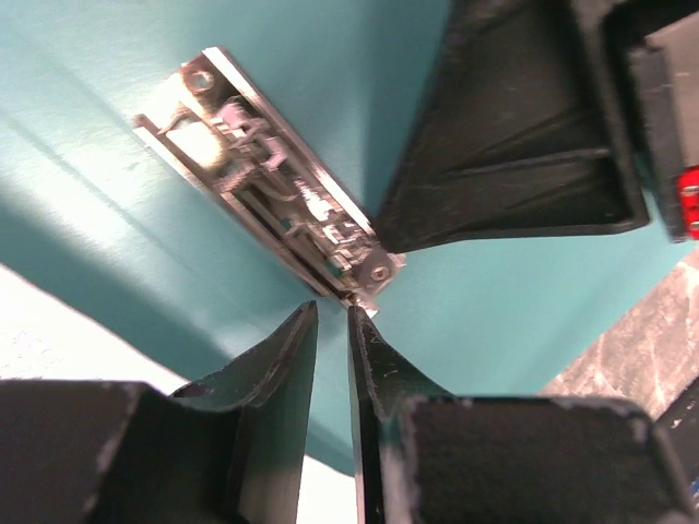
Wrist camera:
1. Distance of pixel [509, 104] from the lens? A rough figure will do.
Maybe 10 cm.
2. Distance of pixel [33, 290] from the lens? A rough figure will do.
Maybe 13 cm.
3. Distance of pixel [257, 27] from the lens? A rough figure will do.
Maybe 13 cm.
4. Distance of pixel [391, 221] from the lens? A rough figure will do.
Maybe 14 cm.
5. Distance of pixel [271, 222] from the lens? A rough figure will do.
Maybe 14 cm.
